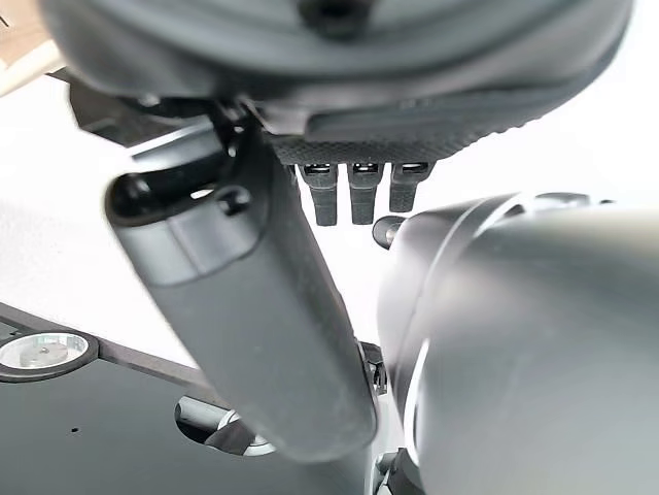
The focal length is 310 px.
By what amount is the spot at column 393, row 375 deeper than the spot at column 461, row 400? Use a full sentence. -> The front-to-back separation from the spot at column 461, row 400 back to the spot at column 393, row 375 is 37 mm.
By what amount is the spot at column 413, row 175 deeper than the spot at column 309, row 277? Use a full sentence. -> The front-to-back separation from the spot at column 309, row 277 back to the spot at column 413, row 175 is 65 mm.
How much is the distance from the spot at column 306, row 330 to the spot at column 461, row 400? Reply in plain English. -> Straight-line distance, the spot at column 306, row 330 to the spot at column 461, row 400: 43 mm.
